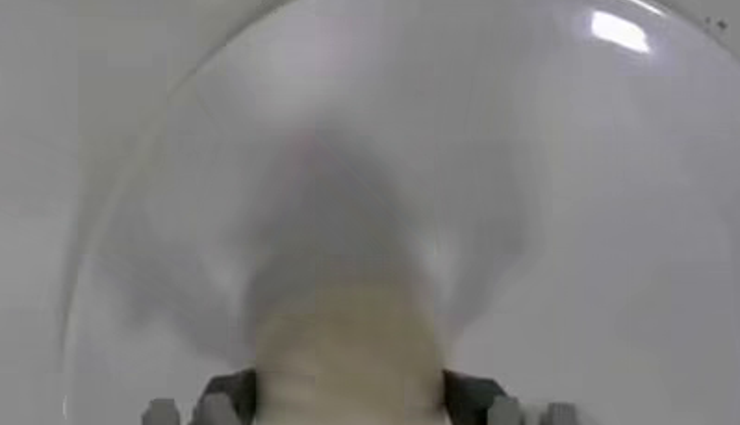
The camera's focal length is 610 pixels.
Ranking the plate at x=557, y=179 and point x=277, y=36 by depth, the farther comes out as the plate at x=557, y=179.
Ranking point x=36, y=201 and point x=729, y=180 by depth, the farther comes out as point x=729, y=180.
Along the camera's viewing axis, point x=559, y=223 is 263 mm out.
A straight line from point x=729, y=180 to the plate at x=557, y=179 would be 76 mm long.
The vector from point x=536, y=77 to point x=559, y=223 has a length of 61 mm.
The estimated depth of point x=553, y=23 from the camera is 248 mm.
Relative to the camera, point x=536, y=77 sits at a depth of 254 mm.
